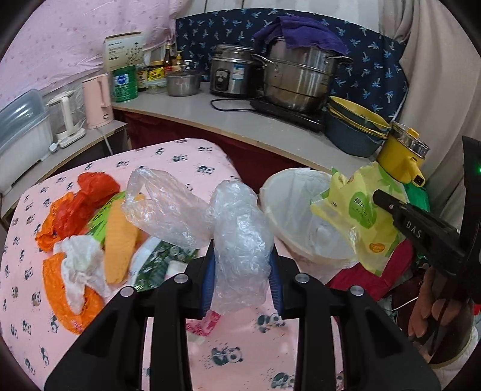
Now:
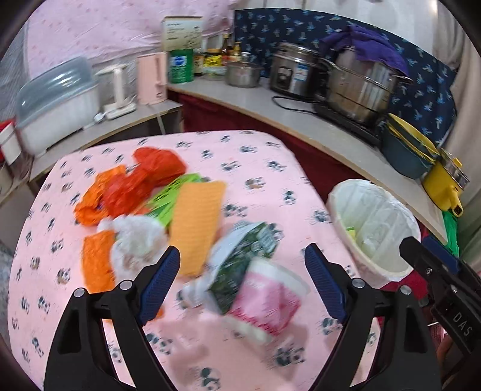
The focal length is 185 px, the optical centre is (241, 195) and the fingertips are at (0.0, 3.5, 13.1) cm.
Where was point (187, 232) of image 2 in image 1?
[116, 244]
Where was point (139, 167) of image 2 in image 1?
[78, 193]
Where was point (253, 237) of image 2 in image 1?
[169, 243]
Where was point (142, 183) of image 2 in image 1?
[81, 207]
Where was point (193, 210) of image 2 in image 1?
[120, 224]
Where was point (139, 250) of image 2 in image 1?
[81, 266]
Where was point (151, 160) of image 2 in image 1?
[87, 184]
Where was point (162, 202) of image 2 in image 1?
[98, 221]
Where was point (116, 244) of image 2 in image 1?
[63, 263]
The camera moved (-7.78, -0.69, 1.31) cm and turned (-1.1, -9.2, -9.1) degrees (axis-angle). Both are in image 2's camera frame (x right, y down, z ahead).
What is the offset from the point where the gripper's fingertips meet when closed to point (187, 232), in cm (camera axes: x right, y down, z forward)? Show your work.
Match in image 1: (116, 244)
Lens distortion: too large to triangulate
Estimated depth ~ 21.4 cm
Right of the camera ~ -6.5 cm
Down from the camera ~ 4.5 cm
Offset = (right, down, depth) - fingertips = (-6.5, 4.5, 21.4) - (0.0, 3.5, 13.1) = (-6.5, 1.0, 8.3) cm
Between the fingers? no
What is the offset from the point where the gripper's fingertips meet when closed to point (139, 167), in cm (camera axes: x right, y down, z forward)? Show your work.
Match in image 1: (78, 193)
Lens distortion: too large to triangulate
Estimated depth ~ 25.3 cm
Right of the camera ~ -15.7 cm
Down from the camera ~ -4.2 cm
Offset = (right, down, depth) - fingertips = (-15.7, -4.2, 25.3) - (0.0, 3.5, 13.1) = (-15.7, -7.7, 12.2) cm
Between the fingers? no
